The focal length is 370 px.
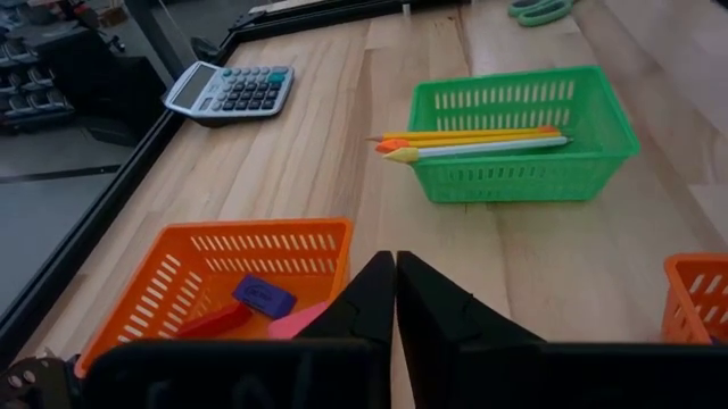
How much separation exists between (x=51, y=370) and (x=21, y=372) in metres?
0.025

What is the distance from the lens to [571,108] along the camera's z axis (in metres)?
0.320

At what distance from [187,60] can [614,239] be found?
317.8 cm

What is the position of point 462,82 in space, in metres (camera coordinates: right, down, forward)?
(0.086, -0.112, 0.327)

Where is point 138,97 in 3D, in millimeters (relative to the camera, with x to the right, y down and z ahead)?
(-1273, -619, 2038)

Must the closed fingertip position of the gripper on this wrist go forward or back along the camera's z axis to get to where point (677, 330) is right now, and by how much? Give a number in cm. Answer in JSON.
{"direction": "forward", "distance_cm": 6.0}

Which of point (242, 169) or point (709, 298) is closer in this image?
point (709, 298)

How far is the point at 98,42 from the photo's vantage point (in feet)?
6.033

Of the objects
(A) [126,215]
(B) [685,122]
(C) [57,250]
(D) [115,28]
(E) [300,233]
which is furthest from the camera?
(D) [115,28]

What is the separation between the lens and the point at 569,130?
328 millimetres

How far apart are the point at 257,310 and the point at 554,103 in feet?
0.991

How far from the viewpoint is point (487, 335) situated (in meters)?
0.059

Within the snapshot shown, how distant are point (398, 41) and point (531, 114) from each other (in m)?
0.278

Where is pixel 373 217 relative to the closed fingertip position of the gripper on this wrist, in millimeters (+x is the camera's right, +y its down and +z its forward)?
(-4, -11, 206)

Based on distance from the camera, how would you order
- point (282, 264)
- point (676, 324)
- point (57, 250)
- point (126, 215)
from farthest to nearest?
point (126, 215) > point (57, 250) > point (282, 264) > point (676, 324)

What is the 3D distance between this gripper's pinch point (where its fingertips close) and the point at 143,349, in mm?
81

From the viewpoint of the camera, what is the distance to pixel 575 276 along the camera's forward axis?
0.795ft

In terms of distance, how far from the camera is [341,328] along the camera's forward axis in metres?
0.062

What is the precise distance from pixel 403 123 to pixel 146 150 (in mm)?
314

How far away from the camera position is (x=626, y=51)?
0.399m

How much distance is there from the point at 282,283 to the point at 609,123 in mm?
271

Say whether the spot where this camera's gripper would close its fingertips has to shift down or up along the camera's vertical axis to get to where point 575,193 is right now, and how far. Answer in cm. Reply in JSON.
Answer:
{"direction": "up", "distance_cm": 3.0}

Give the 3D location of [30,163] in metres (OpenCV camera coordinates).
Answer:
(-2.274, -0.303, 2.466)

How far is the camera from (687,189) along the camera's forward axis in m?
0.268

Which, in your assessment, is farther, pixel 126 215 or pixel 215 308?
pixel 126 215

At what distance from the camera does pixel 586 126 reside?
0.995 ft

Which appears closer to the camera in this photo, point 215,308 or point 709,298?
point 709,298
